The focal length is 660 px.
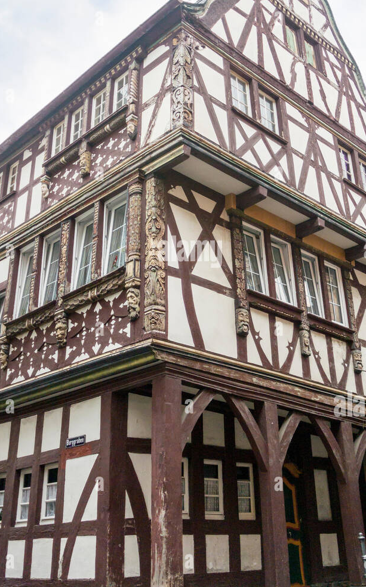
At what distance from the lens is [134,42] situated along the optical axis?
11.7 m

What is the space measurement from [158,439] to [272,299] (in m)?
3.63

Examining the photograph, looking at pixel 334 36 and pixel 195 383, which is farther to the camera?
pixel 334 36

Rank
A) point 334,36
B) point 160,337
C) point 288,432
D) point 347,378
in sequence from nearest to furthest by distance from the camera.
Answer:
point 160,337
point 288,432
point 347,378
point 334,36

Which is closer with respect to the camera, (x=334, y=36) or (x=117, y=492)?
(x=117, y=492)

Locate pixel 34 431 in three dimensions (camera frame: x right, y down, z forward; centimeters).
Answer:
(-255, 237, 1150)

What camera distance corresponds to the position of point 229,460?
11.7 m

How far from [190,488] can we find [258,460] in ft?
4.53

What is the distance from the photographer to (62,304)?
36.9ft

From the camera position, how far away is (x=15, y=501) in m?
11.6

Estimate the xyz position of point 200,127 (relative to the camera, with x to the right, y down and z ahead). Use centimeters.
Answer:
(29, -266, 1059)

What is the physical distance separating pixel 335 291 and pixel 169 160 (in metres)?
5.20

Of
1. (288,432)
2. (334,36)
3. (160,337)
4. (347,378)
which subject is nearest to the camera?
(160,337)

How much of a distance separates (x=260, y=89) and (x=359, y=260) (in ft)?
13.9

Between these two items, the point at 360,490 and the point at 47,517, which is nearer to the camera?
the point at 47,517

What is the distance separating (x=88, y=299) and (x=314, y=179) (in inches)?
213

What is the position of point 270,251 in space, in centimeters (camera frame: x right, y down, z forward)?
(156, -76, 1187)

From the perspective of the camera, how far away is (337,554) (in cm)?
1350

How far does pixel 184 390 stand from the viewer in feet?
33.1

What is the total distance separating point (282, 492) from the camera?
10.2 m

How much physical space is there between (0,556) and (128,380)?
14.1 feet

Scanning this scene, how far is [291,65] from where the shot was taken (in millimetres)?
13934

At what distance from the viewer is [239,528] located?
447 inches
